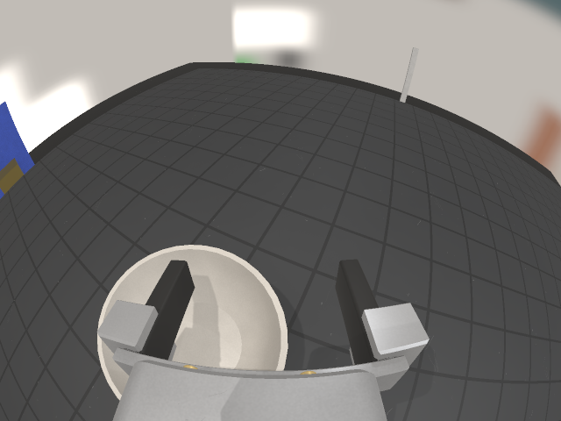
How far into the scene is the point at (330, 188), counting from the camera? 21.0 centimetres
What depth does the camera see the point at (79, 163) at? 23.8 centimetres
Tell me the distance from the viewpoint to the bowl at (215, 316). 12.3 centimetres
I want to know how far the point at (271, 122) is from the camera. 30.0 centimetres
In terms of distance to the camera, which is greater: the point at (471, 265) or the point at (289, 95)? the point at (289, 95)
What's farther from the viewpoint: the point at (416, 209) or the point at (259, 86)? the point at (259, 86)
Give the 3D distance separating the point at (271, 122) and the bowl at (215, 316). 25.6 centimetres
